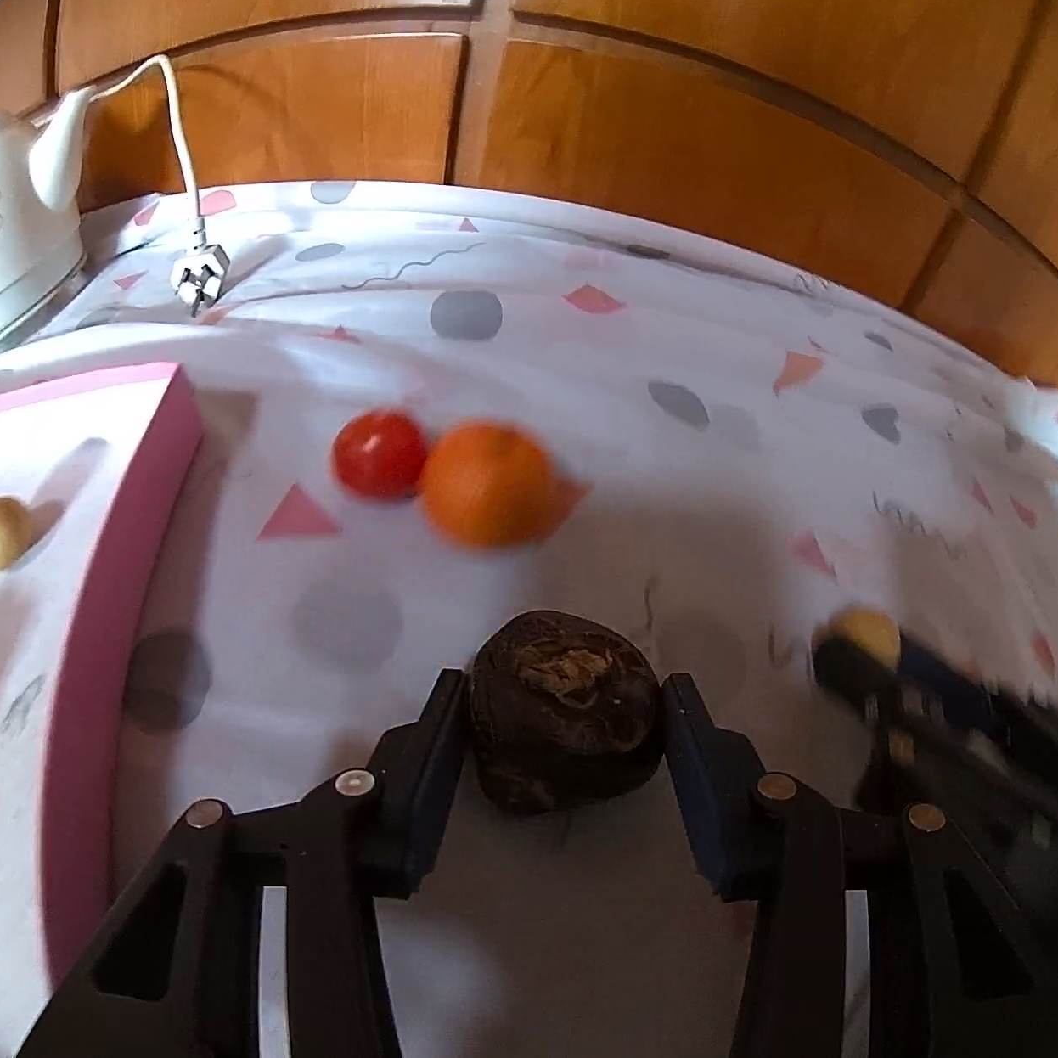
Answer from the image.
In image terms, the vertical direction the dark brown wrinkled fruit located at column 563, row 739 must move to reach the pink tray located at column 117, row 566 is up.
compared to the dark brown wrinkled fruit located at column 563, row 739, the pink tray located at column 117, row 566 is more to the left in this shot.
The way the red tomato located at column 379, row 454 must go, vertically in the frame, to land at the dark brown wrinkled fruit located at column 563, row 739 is down.
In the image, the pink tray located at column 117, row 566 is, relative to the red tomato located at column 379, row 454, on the left.
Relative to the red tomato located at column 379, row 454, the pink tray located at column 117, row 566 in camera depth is closer.
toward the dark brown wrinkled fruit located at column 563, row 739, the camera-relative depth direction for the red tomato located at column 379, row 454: closer
